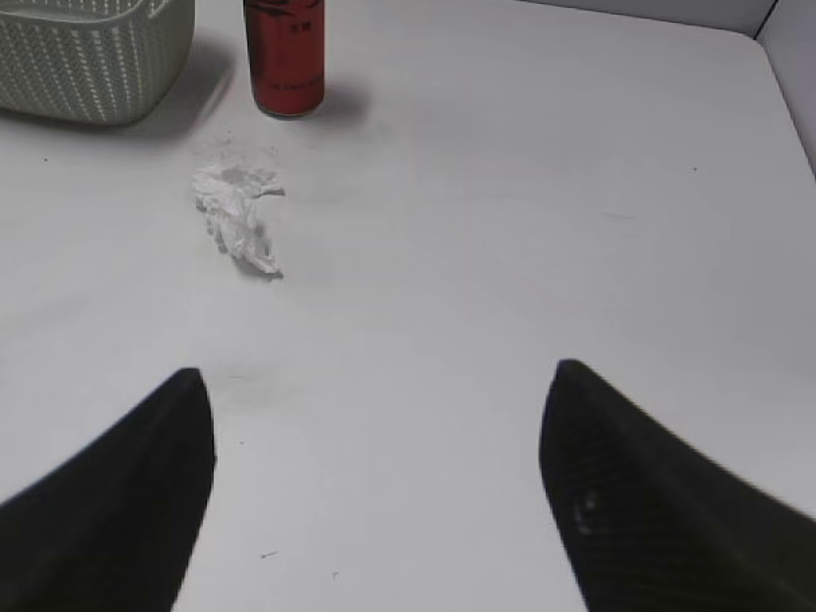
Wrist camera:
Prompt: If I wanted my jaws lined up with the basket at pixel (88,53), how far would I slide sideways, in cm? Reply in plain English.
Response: Just about 17.1 cm to the left.

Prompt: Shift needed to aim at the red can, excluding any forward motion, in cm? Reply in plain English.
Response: I'd say 5.5 cm to the left and 5.2 cm up.

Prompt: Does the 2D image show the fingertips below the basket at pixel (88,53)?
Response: Yes.

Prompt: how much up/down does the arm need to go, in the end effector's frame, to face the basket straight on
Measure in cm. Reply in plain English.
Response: Around 3.2 cm up, I think.

